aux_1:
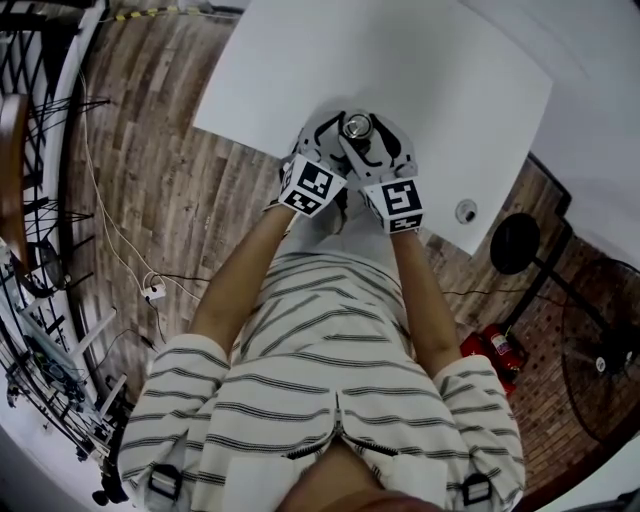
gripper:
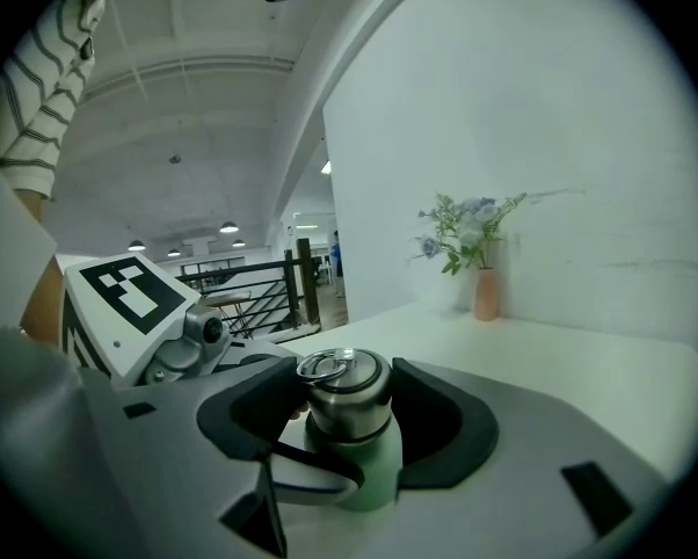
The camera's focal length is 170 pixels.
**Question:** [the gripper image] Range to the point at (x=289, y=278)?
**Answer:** About 220 centimetres.

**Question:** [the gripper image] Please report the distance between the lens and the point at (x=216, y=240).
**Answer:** About 413 centimetres.

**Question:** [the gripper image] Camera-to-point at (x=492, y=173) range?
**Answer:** About 32 centimetres.

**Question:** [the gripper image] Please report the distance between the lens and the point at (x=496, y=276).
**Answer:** About 37 centimetres.

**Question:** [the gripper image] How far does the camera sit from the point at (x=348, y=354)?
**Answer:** About 11 centimetres.

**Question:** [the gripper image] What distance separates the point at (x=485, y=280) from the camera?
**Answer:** About 37 centimetres.

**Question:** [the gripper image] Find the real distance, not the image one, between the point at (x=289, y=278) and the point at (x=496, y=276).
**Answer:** About 216 centimetres.

